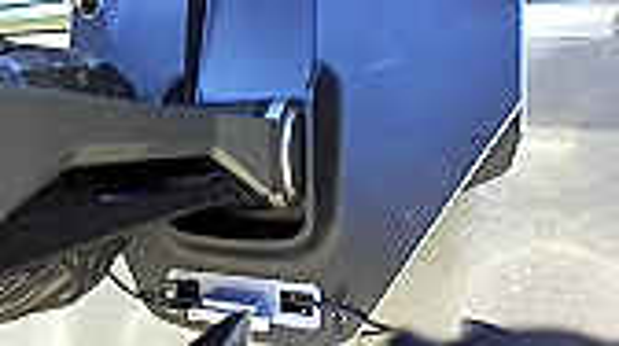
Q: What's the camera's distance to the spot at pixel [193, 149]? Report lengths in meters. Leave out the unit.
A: 0.245
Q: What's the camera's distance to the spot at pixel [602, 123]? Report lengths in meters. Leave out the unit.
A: 0.571
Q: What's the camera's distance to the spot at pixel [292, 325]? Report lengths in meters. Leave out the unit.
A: 0.406
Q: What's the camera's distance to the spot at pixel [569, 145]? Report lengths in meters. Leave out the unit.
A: 0.584
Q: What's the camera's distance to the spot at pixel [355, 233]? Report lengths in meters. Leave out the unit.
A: 0.387
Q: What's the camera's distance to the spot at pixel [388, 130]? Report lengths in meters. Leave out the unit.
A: 0.387
